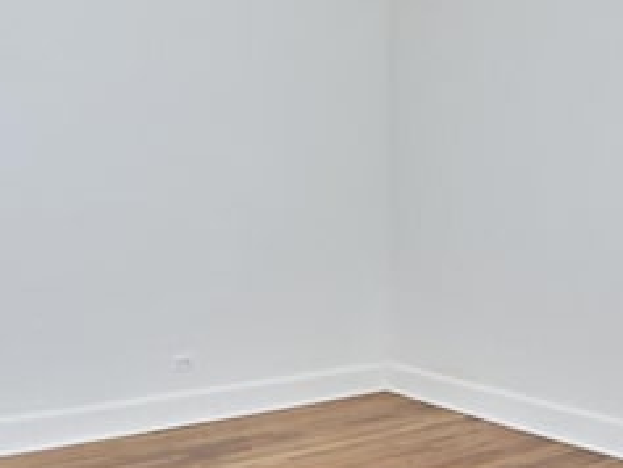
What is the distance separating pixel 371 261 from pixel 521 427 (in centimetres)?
136

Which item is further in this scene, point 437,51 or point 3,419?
point 437,51

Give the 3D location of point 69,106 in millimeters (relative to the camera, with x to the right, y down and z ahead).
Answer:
(-1177, -631, 4328)

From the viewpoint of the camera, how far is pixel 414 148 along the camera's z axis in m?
5.28

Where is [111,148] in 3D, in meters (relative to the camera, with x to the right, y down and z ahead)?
(-1.00, -0.44, 4.47)

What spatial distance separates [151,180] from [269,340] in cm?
114

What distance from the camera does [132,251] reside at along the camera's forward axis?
4.56 metres

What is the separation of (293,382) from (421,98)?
179 cm

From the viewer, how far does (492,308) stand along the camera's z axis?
4784 mm

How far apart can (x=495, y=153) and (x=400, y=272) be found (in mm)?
1051

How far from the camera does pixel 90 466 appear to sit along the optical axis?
4.04 meters

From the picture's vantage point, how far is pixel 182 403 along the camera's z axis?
15.5 feet

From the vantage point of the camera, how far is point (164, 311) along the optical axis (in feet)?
15.3

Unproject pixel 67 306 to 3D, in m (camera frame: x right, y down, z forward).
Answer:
(-1.17, 0.33, 4.38)

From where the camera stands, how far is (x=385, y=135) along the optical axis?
543cm

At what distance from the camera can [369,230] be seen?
5.40m

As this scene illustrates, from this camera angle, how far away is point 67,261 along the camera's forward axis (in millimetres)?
4364

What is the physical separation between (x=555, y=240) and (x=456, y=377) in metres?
1.05

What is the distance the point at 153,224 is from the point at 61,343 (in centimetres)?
73

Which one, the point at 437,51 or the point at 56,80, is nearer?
the point at 56,80
